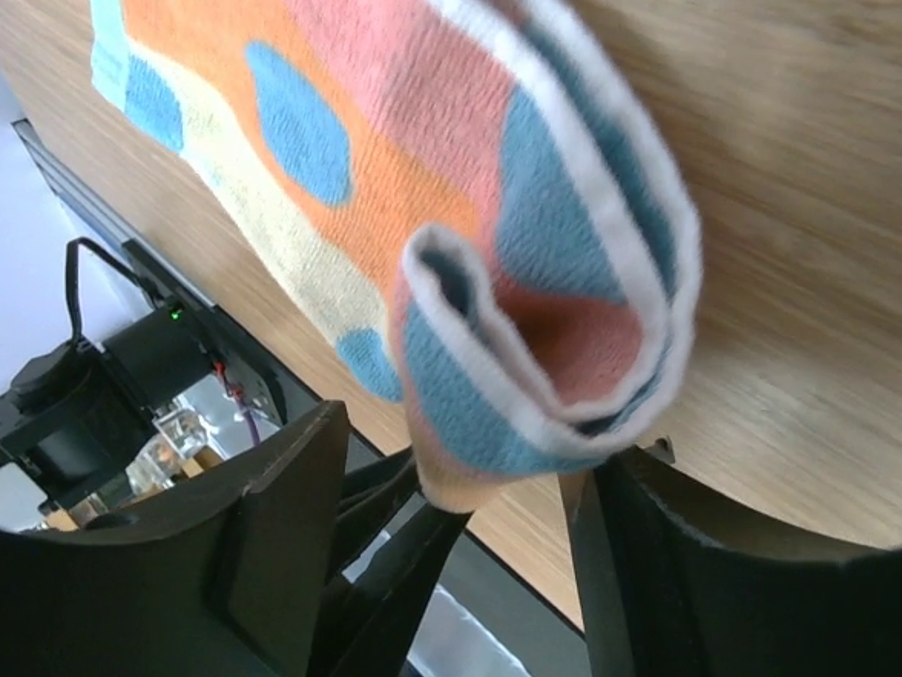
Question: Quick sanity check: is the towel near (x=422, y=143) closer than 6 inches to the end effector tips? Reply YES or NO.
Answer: YES.

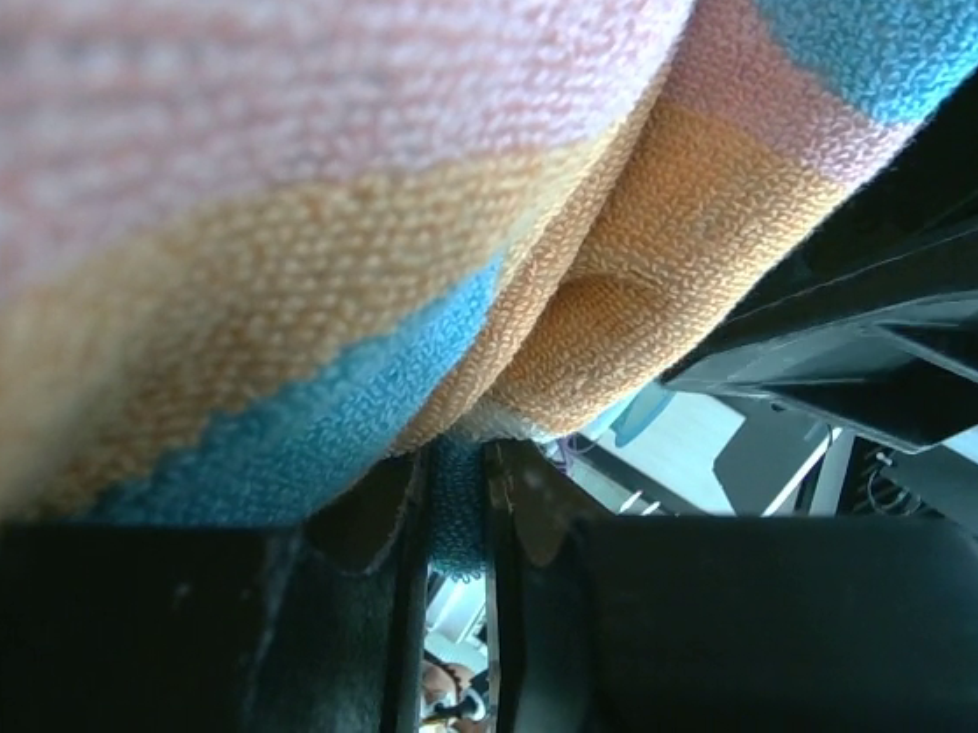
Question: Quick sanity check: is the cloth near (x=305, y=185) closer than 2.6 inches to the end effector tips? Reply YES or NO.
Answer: NO.

